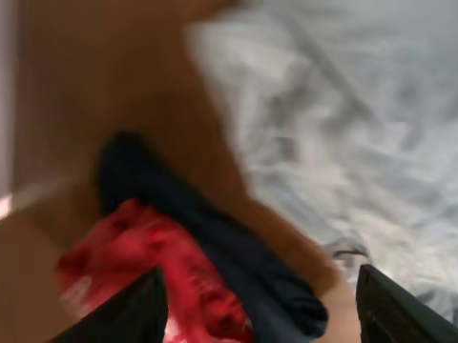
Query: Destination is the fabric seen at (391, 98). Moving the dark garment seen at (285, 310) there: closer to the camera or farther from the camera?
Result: closer
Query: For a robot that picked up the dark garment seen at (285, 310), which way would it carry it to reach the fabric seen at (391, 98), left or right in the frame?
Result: right
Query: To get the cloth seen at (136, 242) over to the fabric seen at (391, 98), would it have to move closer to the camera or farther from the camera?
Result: closer
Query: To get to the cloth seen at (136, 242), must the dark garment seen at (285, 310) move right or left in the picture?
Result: left
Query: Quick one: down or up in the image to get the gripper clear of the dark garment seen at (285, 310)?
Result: up
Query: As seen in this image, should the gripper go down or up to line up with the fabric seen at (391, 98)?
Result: up
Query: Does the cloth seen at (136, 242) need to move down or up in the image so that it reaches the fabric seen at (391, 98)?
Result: up
